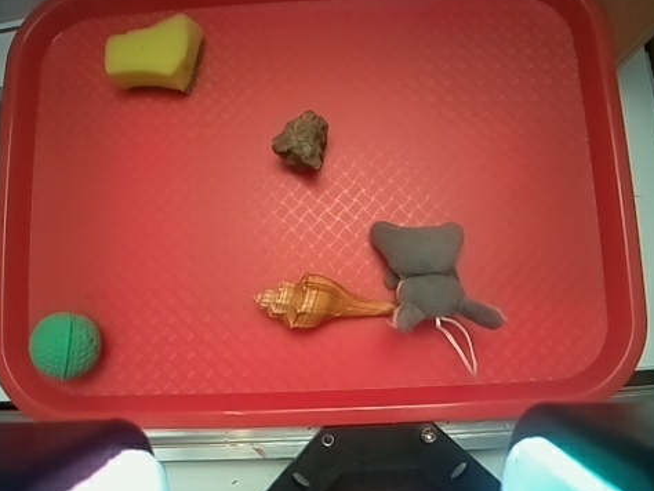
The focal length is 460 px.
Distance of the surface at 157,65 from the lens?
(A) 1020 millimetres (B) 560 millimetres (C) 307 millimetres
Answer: C
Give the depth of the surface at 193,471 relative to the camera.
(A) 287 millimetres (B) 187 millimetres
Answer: A
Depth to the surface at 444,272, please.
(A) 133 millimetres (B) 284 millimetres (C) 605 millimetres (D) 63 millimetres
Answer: B
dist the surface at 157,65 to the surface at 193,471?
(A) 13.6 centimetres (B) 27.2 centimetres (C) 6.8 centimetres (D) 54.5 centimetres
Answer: B
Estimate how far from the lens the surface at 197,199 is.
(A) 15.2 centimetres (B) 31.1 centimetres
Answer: B
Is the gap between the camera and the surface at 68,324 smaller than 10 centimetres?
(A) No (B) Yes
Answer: A
